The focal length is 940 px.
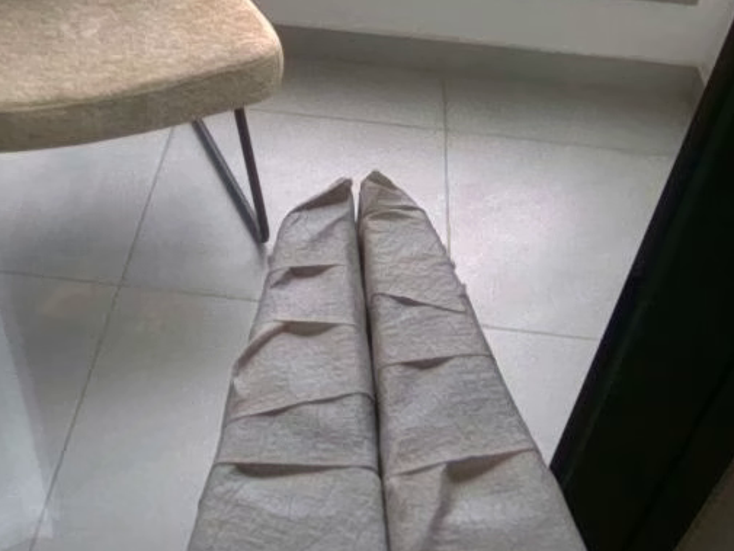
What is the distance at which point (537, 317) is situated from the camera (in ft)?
5.182

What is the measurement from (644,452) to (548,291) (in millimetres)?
923

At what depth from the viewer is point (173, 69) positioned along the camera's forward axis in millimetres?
1369

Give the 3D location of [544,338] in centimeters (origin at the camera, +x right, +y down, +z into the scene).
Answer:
(28.4, 10.3, 155.0)

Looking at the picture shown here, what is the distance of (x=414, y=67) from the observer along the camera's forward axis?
2.030m

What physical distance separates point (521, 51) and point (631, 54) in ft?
0.716

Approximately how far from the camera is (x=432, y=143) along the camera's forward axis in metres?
1.868

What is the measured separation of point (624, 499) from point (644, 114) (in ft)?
4.457

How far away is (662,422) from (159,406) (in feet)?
2.903

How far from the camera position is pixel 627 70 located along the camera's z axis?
200.5cm

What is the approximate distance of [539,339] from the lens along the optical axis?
155.0 centimetres

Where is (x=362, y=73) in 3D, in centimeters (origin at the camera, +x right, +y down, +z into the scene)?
(-0.5, -41.9, 200.2)

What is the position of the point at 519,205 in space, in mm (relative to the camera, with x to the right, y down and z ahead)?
(279, -123, 1757)

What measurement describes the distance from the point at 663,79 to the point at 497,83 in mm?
334

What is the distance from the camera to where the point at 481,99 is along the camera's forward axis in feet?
6.447

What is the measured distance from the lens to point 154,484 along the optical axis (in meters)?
1.314

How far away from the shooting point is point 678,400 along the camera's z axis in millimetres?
674
